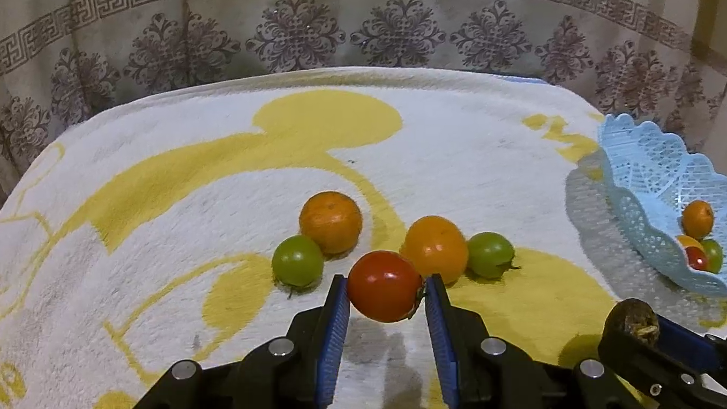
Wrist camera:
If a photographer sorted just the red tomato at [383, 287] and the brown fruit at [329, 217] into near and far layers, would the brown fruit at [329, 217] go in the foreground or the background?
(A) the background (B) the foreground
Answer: A
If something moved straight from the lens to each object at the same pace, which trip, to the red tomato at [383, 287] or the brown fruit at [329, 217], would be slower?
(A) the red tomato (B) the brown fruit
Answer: B
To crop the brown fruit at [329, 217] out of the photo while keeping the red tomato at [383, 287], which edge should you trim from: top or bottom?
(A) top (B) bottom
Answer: A
